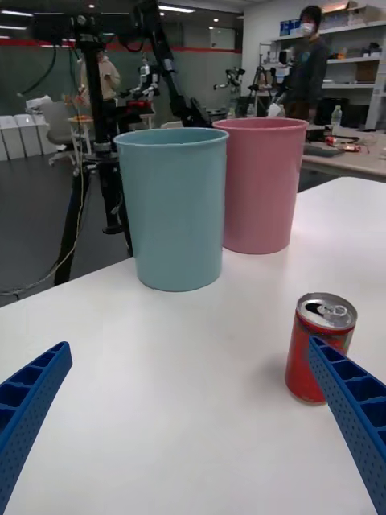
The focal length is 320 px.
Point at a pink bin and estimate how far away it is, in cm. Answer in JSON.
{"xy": [263, 166], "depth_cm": 50.7}
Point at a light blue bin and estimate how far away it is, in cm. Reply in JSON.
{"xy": [174, 195], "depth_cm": 41.4}
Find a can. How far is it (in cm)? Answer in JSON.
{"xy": [335, 320], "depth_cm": 27.3}
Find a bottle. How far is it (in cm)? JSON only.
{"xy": [335, 118], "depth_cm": 230.3}
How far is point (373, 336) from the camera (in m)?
0.395
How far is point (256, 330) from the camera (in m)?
0.414
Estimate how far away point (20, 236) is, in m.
2.859
